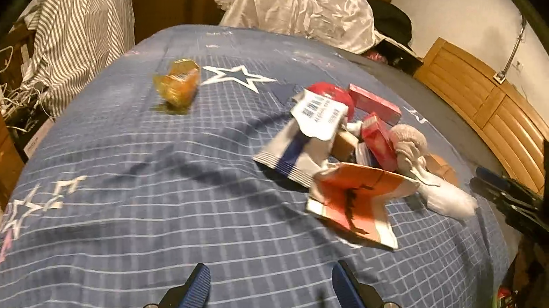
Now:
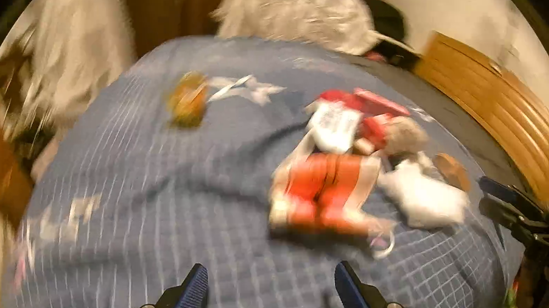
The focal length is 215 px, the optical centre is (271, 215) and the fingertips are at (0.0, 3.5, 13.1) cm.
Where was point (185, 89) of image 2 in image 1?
[176, 75]
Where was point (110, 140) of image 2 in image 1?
[100, 119]
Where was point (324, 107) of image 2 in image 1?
[310, 97]
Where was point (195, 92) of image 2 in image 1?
[186, 78]
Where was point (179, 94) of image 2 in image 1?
[170, 78]
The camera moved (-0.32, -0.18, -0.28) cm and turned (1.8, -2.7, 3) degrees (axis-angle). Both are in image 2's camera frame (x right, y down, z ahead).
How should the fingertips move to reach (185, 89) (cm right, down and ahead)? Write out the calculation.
Same point in image 1: (176, 75)
Lens distortion: too large to triangulate
Depth by eye: about 23.1 cm
Right of the camera: about -11.3 cm
Down from the camera: about -16.5 cm
Offset = (right, down, depth) - fingertips = (-11.3, -16.5, 23.1) - (0.0, 3.5, 13.1) = (-11.3, -20.0, 10.0) cm
Between the fingers? no
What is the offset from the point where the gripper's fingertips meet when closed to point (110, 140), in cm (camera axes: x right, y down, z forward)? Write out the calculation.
Same point in image 1: (100, 119)
Lens distortion: too large to triangulate
Depth by eye: about 20.7 cm
Right of the camera: about -20.9 cm
Down from the camera: about -9.7 cm
Offset = (right, down, depth) - fingertips = (-20.9, -9.7, 20.7) - (0.0, 3.5, 13.1) = (-20.9, -13.2, 7.6) cm
Between the fingers? no
